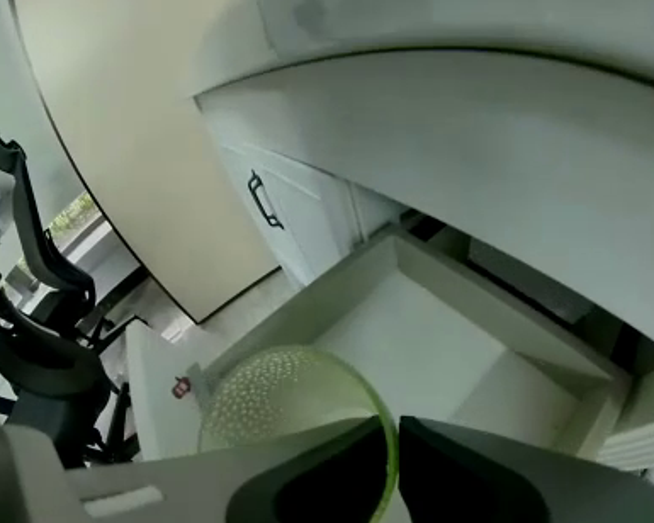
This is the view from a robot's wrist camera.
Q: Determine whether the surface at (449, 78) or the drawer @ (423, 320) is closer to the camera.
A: surface at (449, 78)
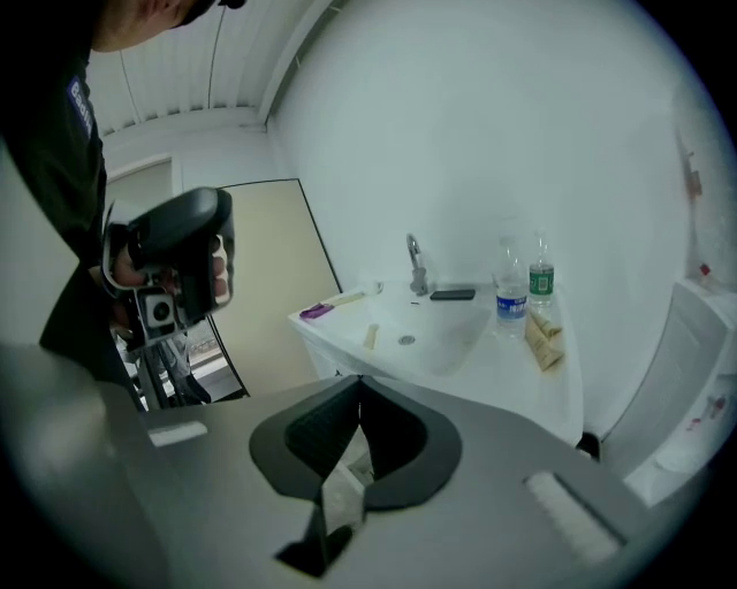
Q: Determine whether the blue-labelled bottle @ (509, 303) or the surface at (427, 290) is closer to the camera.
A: blue-labelled bottle @ (509, 303)
